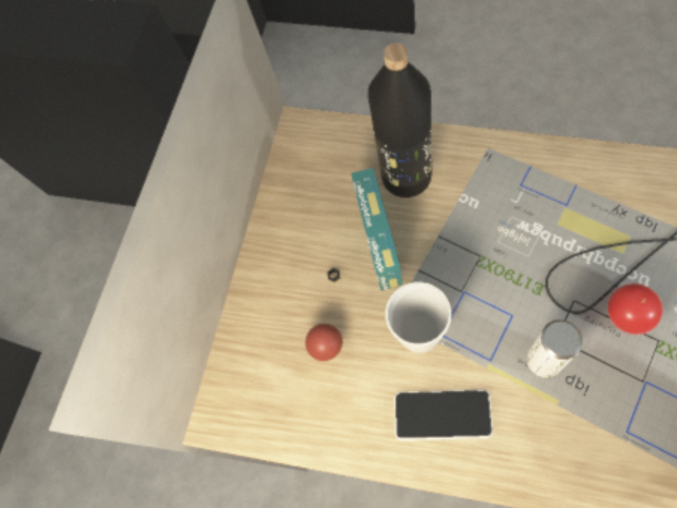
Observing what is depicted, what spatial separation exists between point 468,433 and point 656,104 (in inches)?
68.47

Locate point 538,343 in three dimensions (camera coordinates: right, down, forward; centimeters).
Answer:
(26.7, 12.0, 75.1)

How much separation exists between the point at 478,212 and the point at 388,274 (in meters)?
0.207

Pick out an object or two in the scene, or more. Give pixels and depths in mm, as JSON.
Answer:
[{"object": "can", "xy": [554, 348], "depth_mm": 723}, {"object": "cup", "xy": [418, 316], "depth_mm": 900}, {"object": "phone", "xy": [442, 414], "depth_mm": 836}]

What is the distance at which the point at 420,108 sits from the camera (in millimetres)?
771

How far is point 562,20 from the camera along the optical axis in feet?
7.256

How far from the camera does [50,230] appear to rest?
2189mm

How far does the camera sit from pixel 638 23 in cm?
215.3

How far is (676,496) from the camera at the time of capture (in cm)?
75.4

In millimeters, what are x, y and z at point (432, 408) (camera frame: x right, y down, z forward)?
(138, 225, 842)

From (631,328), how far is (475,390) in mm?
241

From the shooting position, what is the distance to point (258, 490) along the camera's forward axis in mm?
1736

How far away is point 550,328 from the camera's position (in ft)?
2.404

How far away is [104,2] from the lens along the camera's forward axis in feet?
4.677
